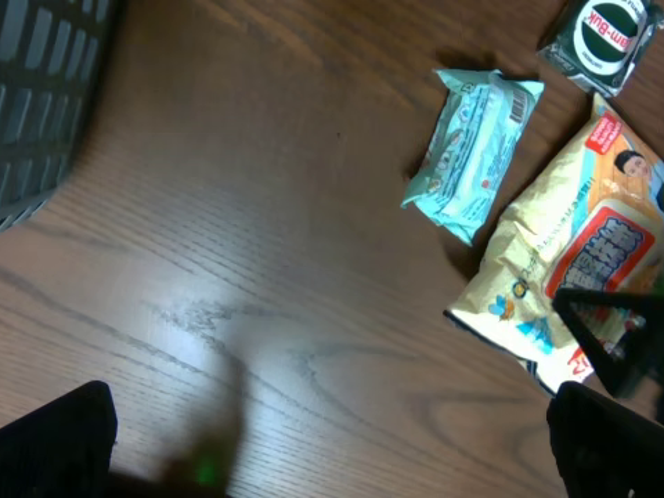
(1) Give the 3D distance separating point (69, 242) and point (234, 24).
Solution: 0.201 m
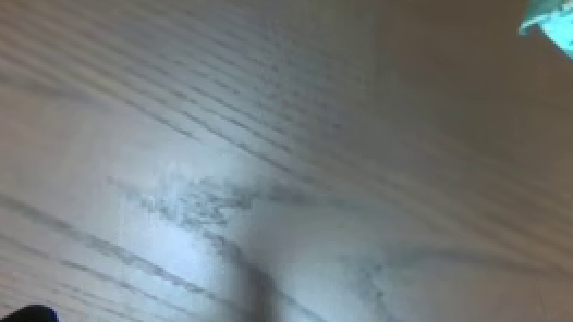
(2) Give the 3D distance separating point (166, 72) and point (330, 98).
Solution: 0.080 m
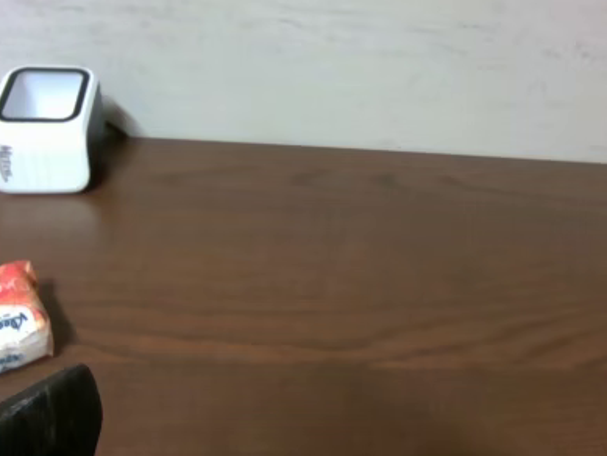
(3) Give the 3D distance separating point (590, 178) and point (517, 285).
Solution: 0.270 m
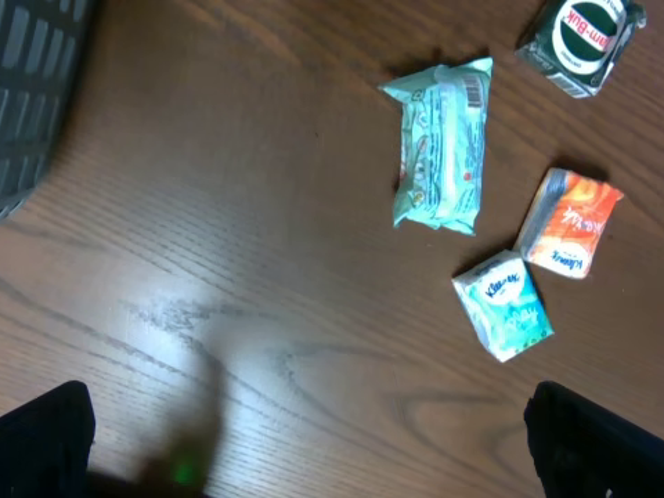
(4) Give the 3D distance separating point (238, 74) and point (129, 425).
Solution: 0.295 m
